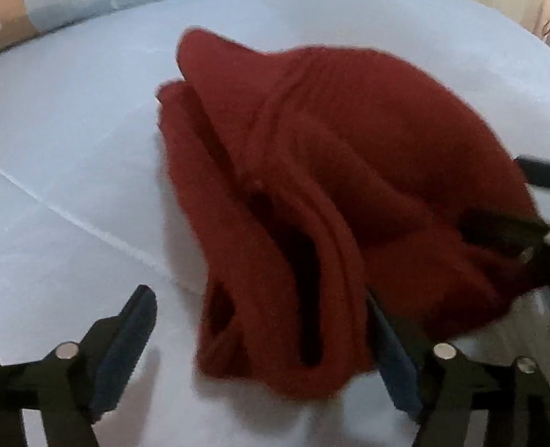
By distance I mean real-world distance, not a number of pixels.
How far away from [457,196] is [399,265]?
5.1 centimetres

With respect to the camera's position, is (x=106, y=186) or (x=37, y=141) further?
(x=37, y=141)

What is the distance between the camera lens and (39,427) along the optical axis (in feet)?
0.370

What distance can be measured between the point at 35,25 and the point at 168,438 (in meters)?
0.772

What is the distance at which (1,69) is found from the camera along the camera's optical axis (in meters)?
0.380

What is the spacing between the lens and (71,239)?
188mm

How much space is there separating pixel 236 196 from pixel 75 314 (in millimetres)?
125

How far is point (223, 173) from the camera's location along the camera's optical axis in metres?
0.139

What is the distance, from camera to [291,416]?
13.5 centimetres

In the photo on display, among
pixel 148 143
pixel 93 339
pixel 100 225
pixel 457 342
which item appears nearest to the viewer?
pixel 93 339

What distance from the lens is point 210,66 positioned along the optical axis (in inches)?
6.61

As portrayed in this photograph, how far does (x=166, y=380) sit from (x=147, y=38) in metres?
0.447

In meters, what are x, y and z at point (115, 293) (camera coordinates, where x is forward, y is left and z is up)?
(0.169, 0.093, -0.043)

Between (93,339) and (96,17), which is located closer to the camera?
(93,339)

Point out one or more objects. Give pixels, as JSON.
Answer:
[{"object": "knit", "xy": [335, 192]}]

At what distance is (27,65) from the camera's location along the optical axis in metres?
0.373

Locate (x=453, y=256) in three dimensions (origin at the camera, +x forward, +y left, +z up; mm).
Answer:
(138, -88, -17)

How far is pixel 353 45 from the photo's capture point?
0.374 m
